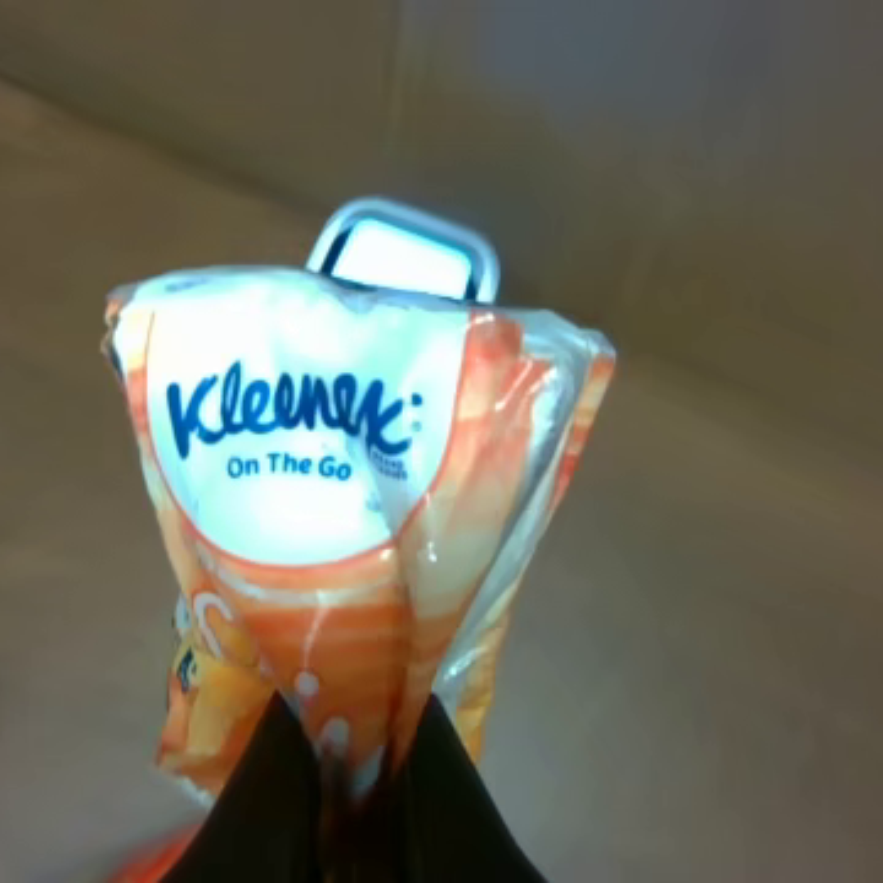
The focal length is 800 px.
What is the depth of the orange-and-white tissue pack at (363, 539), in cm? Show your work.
Real size ≈ 4.9 cm
Edge pixels: (359, 290), (367, 786)
Apparent size = √((367 - 359)² + (786 - 290)²) = 496 px
Depth = focal length × real size / apparent size = 800 × 4.9 / 496 = 7.9 cm
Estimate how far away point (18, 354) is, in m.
0.431
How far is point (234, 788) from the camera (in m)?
0.067
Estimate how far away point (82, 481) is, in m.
0.401
